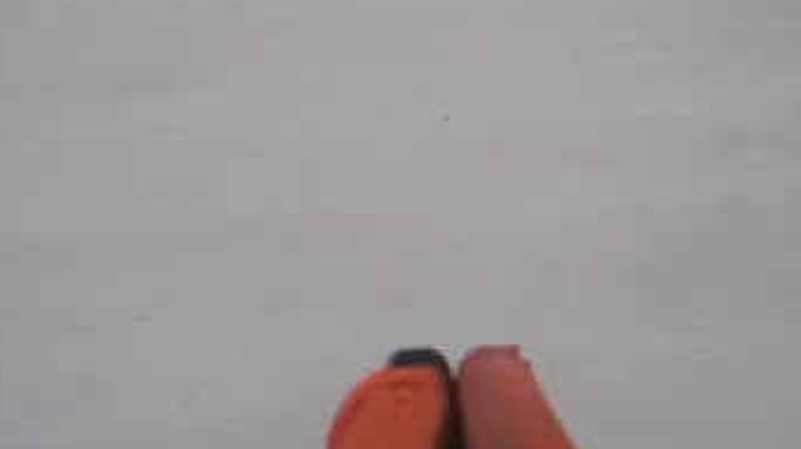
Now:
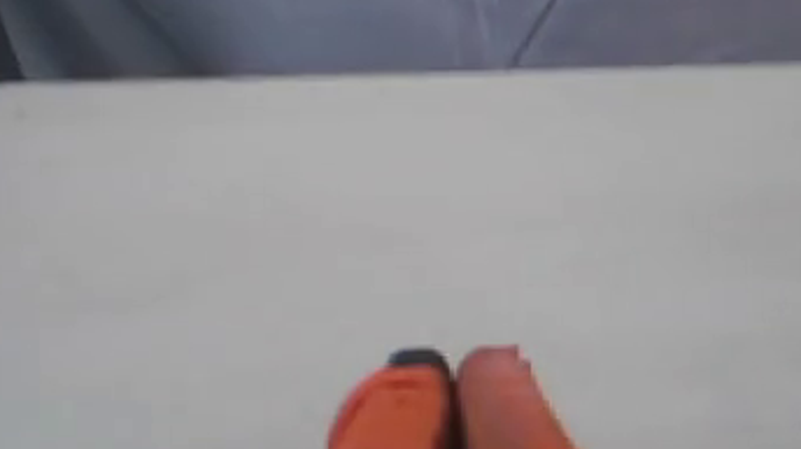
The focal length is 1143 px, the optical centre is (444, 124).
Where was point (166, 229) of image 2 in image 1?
[165, 19]
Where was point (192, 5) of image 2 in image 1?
out of view
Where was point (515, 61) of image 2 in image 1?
out of view
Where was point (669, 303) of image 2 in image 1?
[677, 96]
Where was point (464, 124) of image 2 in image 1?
out of view
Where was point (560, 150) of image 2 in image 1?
out of view
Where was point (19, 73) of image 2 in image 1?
out of view
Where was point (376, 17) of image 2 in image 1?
out of view
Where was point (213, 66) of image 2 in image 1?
out of view
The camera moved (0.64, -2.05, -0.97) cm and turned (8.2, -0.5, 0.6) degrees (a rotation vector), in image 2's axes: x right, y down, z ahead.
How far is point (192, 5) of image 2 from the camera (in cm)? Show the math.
In image 1: out of view, so can't triangulate
Depth: about 86.9 cm
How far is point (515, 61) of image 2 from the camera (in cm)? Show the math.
In image 1: out of view, so can't triangulate
Depth: about 86.0 cm
